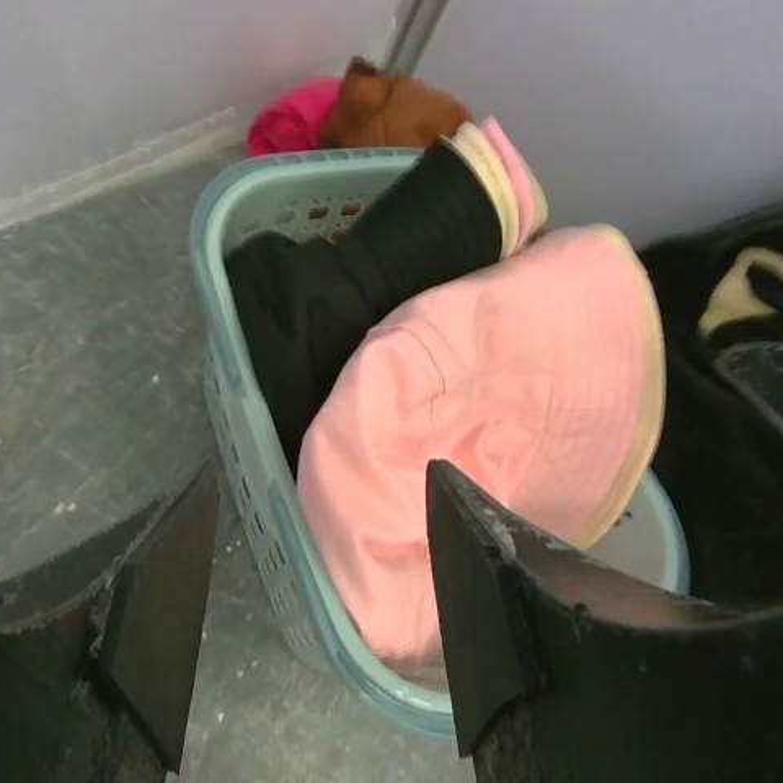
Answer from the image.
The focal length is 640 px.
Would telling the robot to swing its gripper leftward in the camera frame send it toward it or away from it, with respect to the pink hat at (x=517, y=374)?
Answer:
away from it
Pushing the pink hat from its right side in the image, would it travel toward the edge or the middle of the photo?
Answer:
the middle
